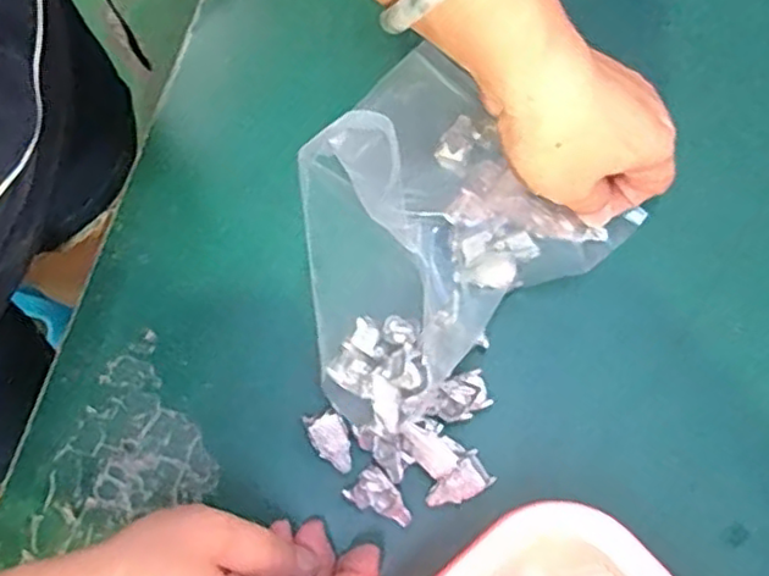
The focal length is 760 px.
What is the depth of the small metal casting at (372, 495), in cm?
34.4
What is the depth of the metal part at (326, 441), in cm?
35.4
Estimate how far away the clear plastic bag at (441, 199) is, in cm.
37.1
